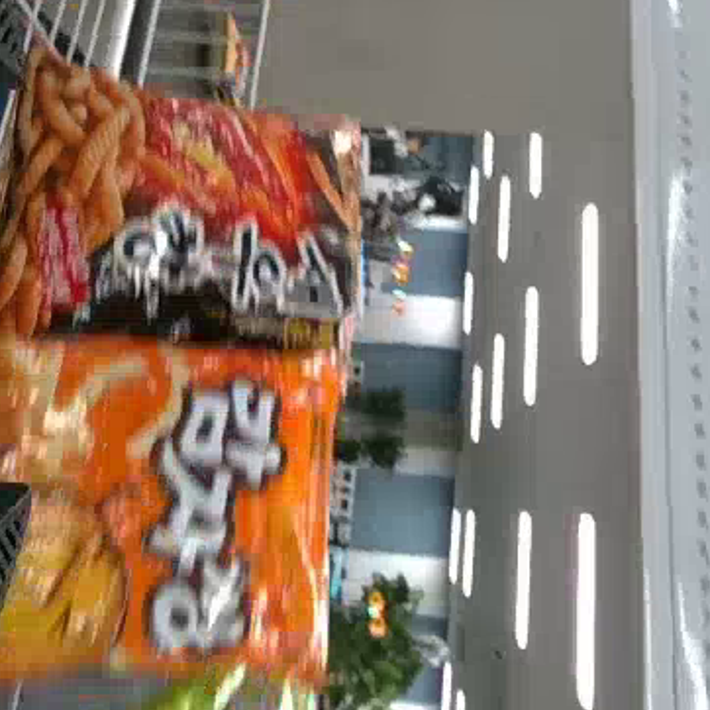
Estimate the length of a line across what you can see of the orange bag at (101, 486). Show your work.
Physical size ≈ 13.5 cm
Endpoints: (65, 667), (131, 340)
Size in the image = √((131 - 65)² + (667 - 340)²) = 334 px
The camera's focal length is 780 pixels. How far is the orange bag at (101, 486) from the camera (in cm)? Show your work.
Distance = focal length × physical size / size in the image = 780 × 13.5 / 334 = 31.5 cm
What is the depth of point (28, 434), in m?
0.31
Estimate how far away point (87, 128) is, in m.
0.39
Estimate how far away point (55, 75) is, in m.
0.40
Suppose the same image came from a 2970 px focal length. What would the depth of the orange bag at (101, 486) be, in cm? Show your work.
Distance = focal length × physical size / size in the image = 2970 × 13.5 / 334 = 120.0 cm
